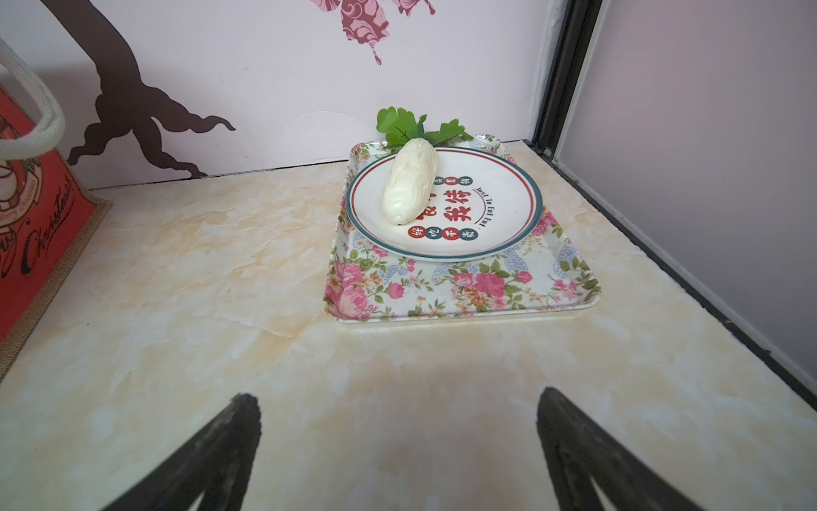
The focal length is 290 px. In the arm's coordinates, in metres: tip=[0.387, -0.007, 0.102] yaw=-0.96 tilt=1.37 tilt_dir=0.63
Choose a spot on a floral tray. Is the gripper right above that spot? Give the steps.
Floral tray: pixel (381, 286)
Spot straight below the gripper: (410, 495)
Gap right in the image ~ -0.022 m
Gap up in the image ~ 0.135 m
Image right, in the arm's axes = (cos(yaw), sin(yaw)) = (cos(-0.96), sin(-0.96)) = (0.574, -0.819)
Image up, in the arm's axes = (-sin(yaw), cos(yaw)) = (0.819, 0.574)
Move = gap right * image right + gap up * image up = -0.022 * (0.574, -0.819) + 0.135 * (0.819, 0.574) = (0.098, 0.096) m
Target = tip + move = (0.387, -0.007) + (0.098, 0.096) = (0.485, 0.089) m
Distance to move = sqrt(0.098**2 + 0.096**2) = 0.137 m
Lined up (within 0.02 m)? 0.137 >= 0.02, so no
